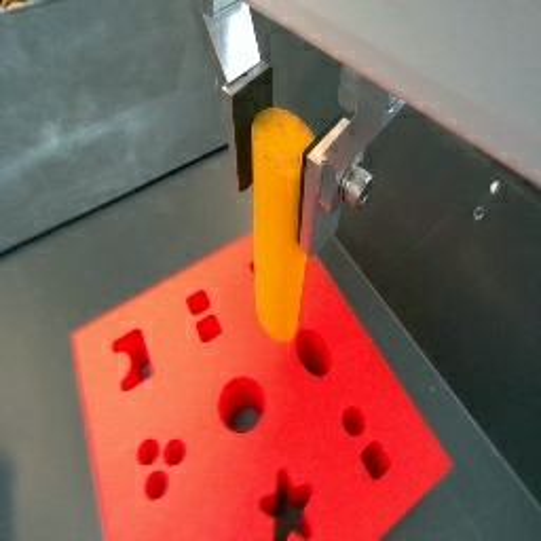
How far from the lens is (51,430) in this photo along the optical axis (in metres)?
0.308

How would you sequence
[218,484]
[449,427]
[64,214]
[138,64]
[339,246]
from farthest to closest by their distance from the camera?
[138,64] → [64,214] → [339,246] → [449,427] → [218,484]

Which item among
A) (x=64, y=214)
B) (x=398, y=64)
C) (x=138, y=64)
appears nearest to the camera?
(x=398, y=64)

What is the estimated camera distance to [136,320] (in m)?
0.303

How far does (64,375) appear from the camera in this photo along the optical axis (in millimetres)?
334

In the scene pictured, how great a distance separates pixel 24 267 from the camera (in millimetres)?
404

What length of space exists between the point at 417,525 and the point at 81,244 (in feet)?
1.407

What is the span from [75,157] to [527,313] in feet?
1.671

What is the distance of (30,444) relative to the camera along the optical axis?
301mm

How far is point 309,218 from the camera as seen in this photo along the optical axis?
13.3 centimetres

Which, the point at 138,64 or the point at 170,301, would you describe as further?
the point at 138,64

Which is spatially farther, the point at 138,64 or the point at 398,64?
the point at 138,64

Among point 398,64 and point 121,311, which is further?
point 121,311

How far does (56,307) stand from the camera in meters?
0.374

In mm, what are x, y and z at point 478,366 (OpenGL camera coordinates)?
(189, -64, -289)

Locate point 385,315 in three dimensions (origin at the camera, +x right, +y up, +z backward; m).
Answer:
(0.131, -0.037, -0.355)

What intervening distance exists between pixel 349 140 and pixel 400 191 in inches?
9.36

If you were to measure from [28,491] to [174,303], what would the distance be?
172mm

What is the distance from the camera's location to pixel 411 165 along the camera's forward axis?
314 millimetres

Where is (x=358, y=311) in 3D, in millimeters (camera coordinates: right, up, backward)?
(102, -34, -359)

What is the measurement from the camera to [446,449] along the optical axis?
0.288m

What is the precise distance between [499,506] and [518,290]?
133 mm

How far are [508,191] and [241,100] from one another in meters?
0.229
